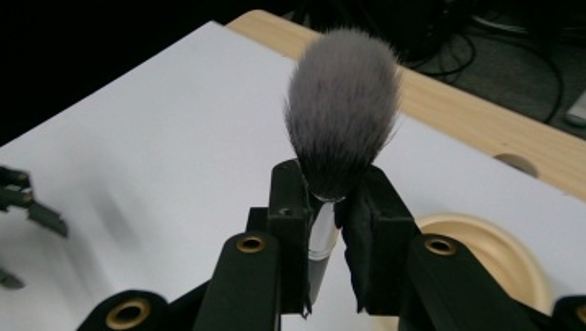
(1) what depth is the holder at [514, 263] at
(Unit: millimetres) Roughly is fine.
Solution: 225 millimetres.
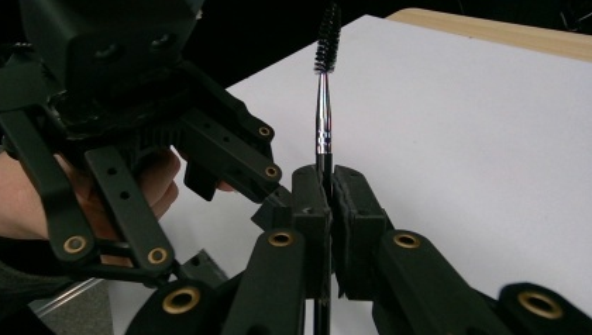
(2) what depth is the spot at pixel [19, 85] at
(Unit: millimetres) Roughly is fine.
Solution: 109 millimetres.
